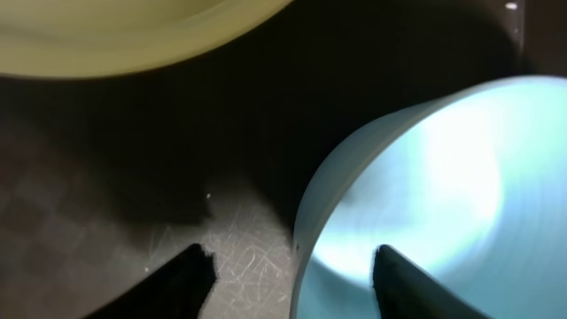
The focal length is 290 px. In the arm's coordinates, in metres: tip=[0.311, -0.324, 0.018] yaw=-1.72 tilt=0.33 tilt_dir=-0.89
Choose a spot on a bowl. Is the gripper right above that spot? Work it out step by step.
Bowl: at (439, 185)
Where the gripper would land: (270, 231)
Error right in the image ≈ 0.068 m
Error up in the image ≈ 0.018 m
Image right, in the arm's axes = (cos(yaw), sin(yaw)) = (cos(-1.72), sin(-1.72)) = (-0.149, -0.989)
Image up, in the arm's axes = (-sin(yaw), cos(yaw)) = (0.989, -0.149)
Move = error right * image right + error up * image up = 0.068 * (-0.149, -0.989) + 0.018 * (0.989, -0.149) = (0.008, -0.070) m
Goal = tip + move = (0.311, -0.324) + (0.008, -0.070) = (0.319, -0.394) m
Length of the move = sqrt(0.008^2 + (-0.070)^2) = 0.070 m
Lined up (within 0.02 m)? 0.070 >= 0.02, so no
